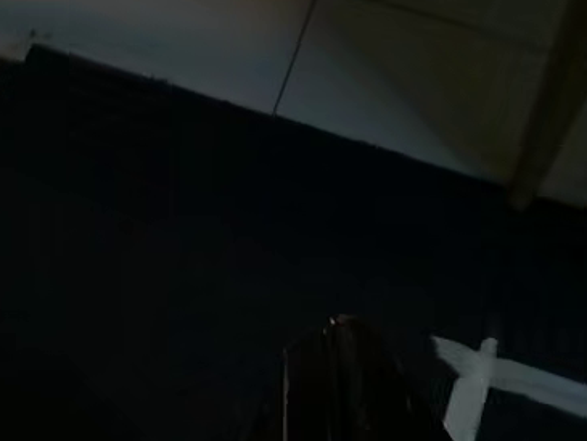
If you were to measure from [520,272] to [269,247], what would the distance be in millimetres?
246

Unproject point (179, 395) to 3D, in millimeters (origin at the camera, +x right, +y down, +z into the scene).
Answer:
(-109, 166, 617)

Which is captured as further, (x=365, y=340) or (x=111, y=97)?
(x=111, y=97)

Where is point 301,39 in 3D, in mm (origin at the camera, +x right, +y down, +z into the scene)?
(9, -207, 746)

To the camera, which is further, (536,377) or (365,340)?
(536,377)

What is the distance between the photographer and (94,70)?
2.390 feet

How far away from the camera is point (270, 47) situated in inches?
29.26

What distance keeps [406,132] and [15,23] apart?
0.47 metres

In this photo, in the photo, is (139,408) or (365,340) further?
(139,408)

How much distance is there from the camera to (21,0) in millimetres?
759

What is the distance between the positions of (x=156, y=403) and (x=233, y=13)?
0.44 meters

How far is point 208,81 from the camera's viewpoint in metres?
0.73

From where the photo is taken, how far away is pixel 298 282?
25.46 inches

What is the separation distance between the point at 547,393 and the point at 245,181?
0.35m

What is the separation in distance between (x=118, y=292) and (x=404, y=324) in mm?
283

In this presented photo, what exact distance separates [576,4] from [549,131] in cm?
12.4

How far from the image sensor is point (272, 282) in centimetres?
64.7

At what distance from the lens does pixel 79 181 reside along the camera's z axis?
68.3 centimetres

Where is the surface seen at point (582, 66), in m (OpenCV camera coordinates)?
(0.198, -0.105, 0.450)

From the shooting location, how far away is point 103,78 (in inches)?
28.55

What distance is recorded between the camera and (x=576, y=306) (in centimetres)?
62.5
